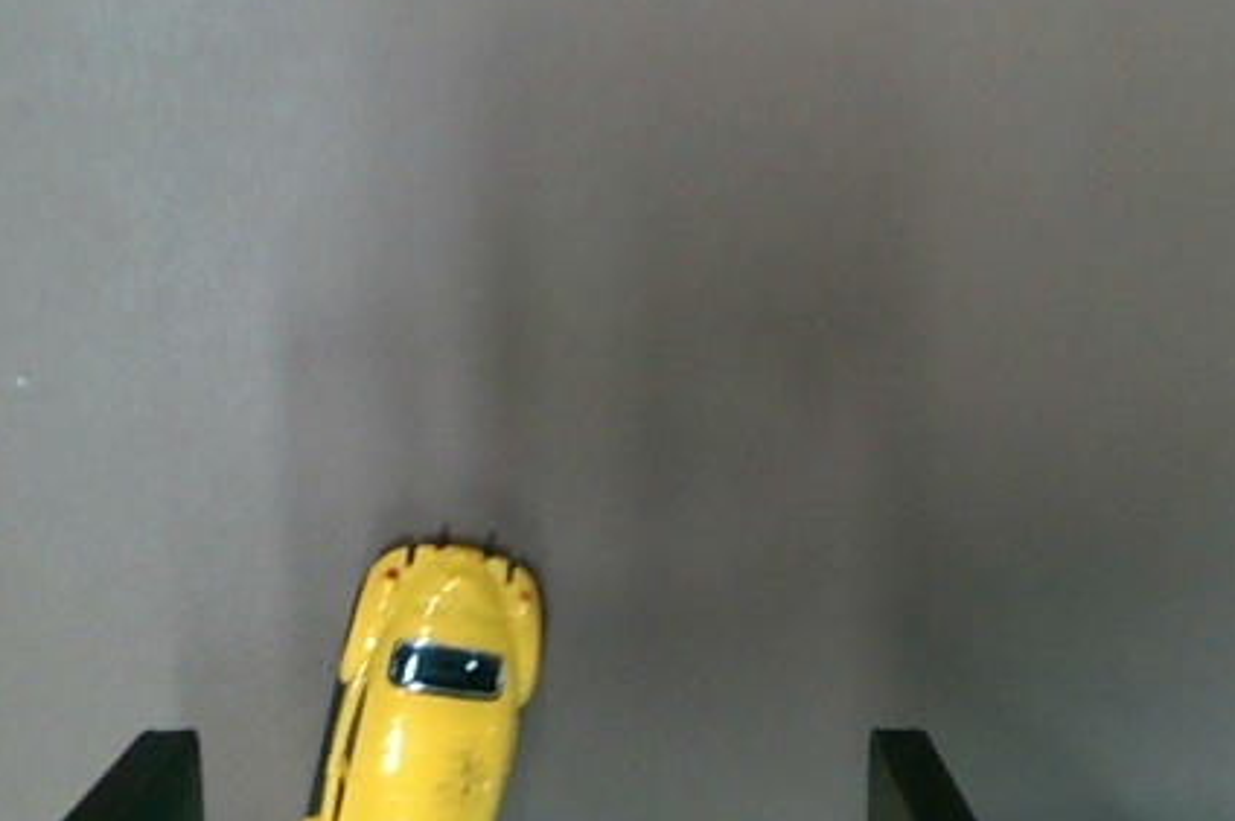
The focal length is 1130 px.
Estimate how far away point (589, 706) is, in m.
0.292
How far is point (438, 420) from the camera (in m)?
0.275
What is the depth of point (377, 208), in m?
0.266
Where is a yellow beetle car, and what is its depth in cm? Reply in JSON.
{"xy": [441, 659], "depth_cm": 25.7}
